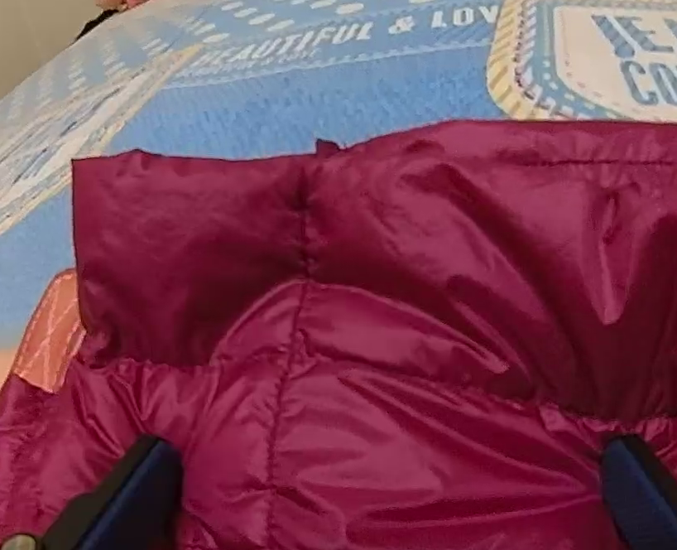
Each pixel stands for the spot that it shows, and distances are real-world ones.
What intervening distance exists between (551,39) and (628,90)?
0.090m

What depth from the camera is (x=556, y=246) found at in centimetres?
9.9

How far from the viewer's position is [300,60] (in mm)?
371

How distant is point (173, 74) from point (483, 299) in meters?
0.420

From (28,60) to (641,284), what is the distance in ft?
7.379

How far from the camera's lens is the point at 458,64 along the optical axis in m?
0.302

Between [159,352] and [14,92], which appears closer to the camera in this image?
[159,352]

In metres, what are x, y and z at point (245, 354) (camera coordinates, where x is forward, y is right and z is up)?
(0.114, -0.022, -0.018)

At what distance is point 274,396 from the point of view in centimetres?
10.3

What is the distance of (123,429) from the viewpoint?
111 mm

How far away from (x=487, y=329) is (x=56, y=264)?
23.8cm

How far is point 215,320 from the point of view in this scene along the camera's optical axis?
0.396 feet

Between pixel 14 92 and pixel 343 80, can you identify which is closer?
pixel 343 80

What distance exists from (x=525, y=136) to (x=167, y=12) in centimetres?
82.5

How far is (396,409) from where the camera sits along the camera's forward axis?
0.098m

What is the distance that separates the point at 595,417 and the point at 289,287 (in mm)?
77

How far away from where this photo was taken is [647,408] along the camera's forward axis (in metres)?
0.096

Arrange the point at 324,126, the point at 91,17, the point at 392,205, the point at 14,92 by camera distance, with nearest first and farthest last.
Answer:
the point at 392,205 < the point at 324,126 < the point at 14,92 < the point at 91,17

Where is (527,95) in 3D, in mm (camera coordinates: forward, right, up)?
(257, 104, 102)

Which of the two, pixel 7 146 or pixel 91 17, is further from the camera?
pixel 91 17

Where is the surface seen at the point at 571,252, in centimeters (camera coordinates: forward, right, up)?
(9.7, 4.8, 0.5)

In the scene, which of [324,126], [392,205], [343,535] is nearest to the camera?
[343,535]

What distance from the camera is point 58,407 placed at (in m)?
0.118
